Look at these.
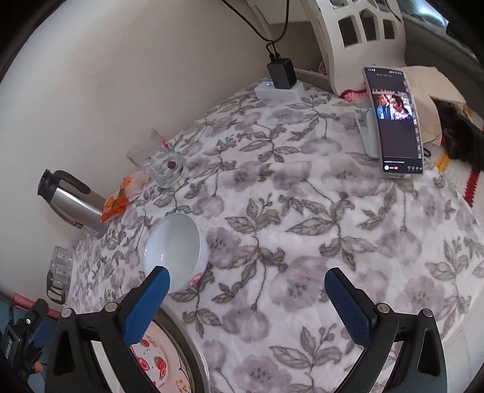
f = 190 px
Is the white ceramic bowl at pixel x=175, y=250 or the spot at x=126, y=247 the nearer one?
The white ceramic bowl at pixel x=175, y=250
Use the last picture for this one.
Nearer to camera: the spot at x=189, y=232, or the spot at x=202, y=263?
The spot at x=202, y=263
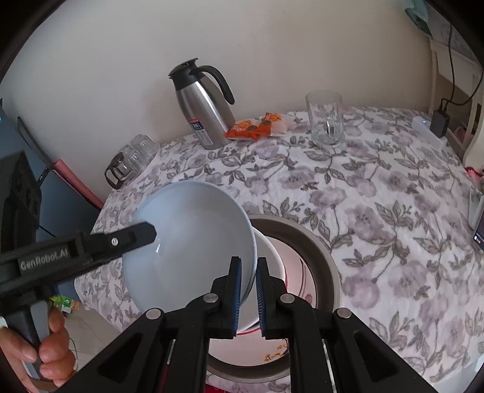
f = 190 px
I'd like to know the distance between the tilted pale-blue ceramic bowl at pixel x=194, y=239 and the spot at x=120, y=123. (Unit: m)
0.849 m
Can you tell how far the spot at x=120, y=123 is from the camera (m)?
0.645 m
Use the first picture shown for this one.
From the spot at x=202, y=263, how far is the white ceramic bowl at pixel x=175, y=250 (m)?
0.073 m
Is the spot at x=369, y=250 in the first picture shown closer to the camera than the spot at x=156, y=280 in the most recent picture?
No
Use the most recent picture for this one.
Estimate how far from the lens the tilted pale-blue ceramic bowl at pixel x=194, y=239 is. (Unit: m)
0.156 m
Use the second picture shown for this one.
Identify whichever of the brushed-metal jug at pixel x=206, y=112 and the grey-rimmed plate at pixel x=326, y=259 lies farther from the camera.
The brushed-metal jug
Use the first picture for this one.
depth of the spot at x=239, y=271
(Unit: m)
0.235 m
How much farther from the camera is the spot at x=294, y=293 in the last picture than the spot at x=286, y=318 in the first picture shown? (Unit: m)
0.030 m
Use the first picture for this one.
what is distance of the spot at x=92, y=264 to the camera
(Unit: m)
0.426 m
